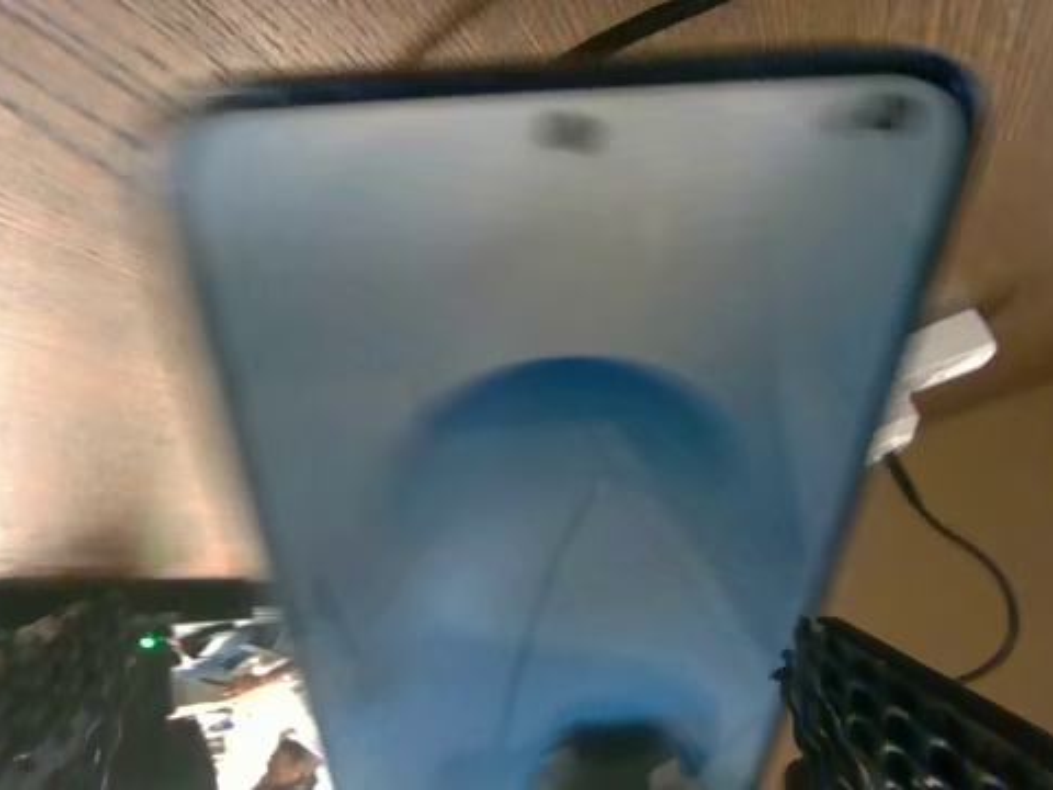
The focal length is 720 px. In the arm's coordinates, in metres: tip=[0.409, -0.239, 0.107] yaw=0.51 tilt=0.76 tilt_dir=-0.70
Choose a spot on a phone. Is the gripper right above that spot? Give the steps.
Phone: at (505, 442)
Where the gripper would land: (284, 51)
Gap right in the picture ≈ 0.010 m
Gap up in the picture ≈ 0.030 m (as if seen from straight overhead; perspective puts the point's pixel below the landing spot)
Picture right, in the arm's axes = (cos(yaw), sin(yaw)) = (cos(0.51), sin(0.51)) = (0.873, 0.488)
Picture up, in the arm's axes = (-sin(yaw), cos(yaw)) = (-0.488, 0.873)
Move = gap right · picture right + gap up · picture up = 0.010 · (0.873, 0.488) + 0.030 · (-0.488, 0.873) = (-0.006, 0.031) m
New position = tip + move = (0.409, -0.239) + (-0.006, 0.031) = (0.403, -0.208) m
Length of the move = √((-0.006)² + 0.031²) = 0.032 m
Lined up (within 0.02 m)? 0.032 ≥ 0.02, so no
